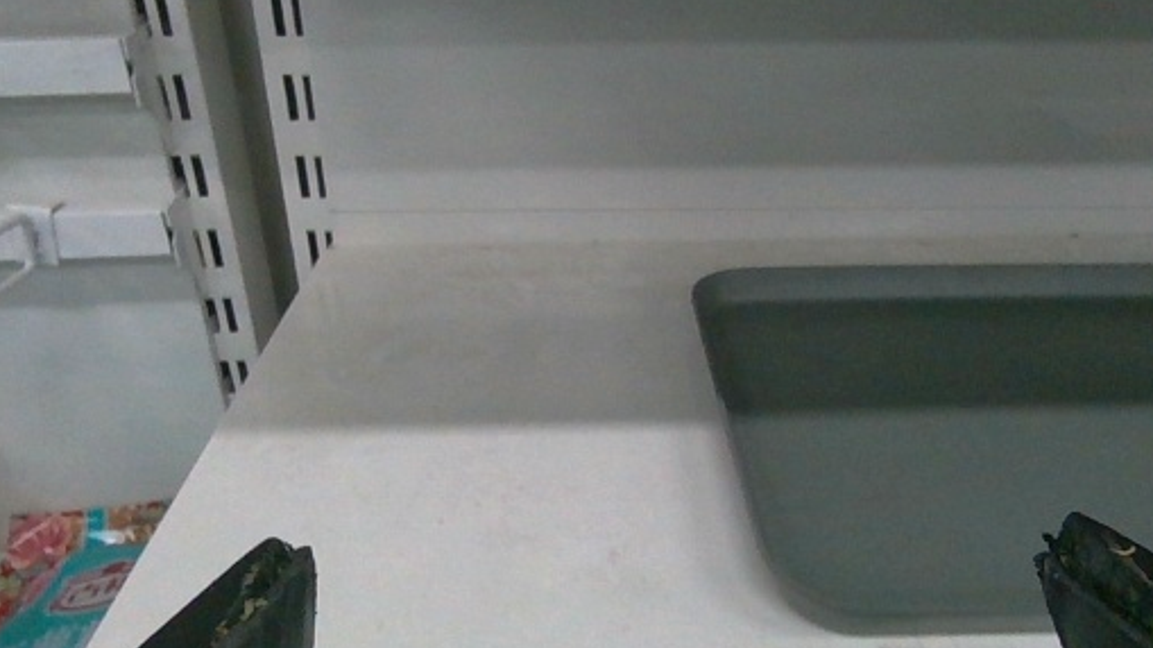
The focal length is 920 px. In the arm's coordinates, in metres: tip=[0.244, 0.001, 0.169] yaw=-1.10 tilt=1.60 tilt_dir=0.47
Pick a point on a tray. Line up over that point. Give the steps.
Tray: at (884, 465)
Going straight down, the gripper lands: below the picture
Error right in the picture ≈ 0.114 m
Error up in the picture ≈ 0.226 m
Picture right, in the arm's axes = (cos(yaw), sin(yaw)) = (cos(-1.10), sin(-1.10)) = (0.454, -0.891)
Picture up, in the arm's axes = (-sin(yaw), cos(yaw)) = (0.891, 0.454)
Move = error right × picture right + error up × picture up = 0.114 × (0.454, -0.891) + 0.226 × (0.891, 0.454) = (0.253, 0.001) m
New position = tip + move = (0.244, 0.001) + (0.253, 0.001) = (0.497, 0.002) m
Length of the move = √(0.253² + 0.001²) = 0.253 m
Lined up to begin with (within 0.02 m)? 0.253 ≥ 0.02, so no
